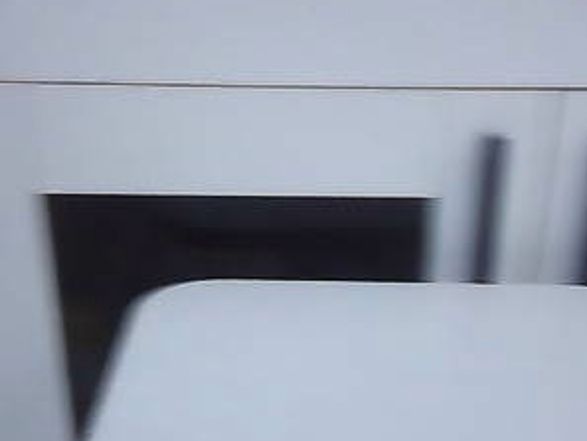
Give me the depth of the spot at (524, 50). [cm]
About 56.1 cm.

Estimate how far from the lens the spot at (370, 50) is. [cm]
Around 55.8 cm.

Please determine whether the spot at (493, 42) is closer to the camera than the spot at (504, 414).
no

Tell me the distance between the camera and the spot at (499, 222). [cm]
Approximately 59.8 cm.

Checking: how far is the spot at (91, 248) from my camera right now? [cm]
It's about 60.0 cm away.

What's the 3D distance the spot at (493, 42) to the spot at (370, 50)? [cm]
Best guess: 7.4 cm.

